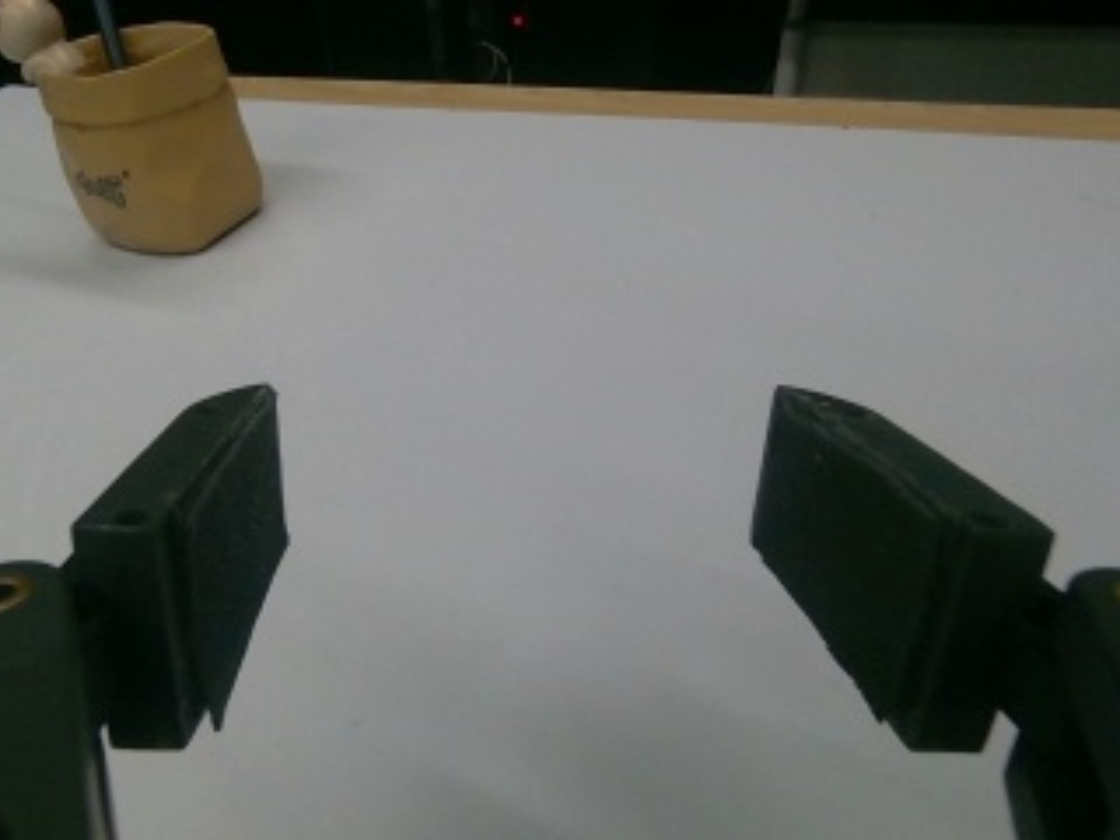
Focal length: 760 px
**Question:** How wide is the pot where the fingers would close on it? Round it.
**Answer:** It measures about 8 centimetres.

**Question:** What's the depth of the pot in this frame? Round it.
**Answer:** Roughly 29 centimetres from the viewpoint.

